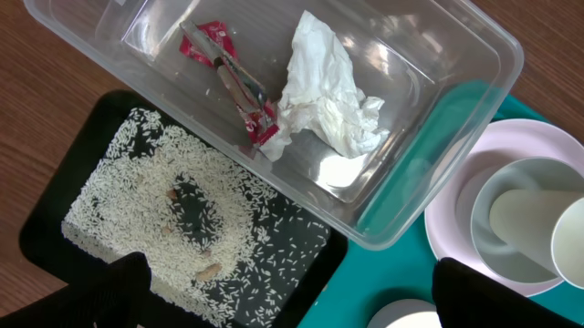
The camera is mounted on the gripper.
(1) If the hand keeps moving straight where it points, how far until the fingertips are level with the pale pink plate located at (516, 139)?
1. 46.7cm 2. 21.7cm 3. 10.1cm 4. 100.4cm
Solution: 2
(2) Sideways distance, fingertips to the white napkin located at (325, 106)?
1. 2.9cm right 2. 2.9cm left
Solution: 1
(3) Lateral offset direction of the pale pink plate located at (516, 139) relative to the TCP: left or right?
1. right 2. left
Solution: 1
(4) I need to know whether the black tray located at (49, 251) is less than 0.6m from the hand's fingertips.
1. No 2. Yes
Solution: 2
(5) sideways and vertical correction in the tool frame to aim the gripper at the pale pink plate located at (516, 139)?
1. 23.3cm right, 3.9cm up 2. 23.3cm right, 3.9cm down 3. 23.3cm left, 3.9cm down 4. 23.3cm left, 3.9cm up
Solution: 2
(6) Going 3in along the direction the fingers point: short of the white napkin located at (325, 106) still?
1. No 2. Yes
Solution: 2
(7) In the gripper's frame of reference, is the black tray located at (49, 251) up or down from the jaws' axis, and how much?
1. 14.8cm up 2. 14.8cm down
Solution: 2
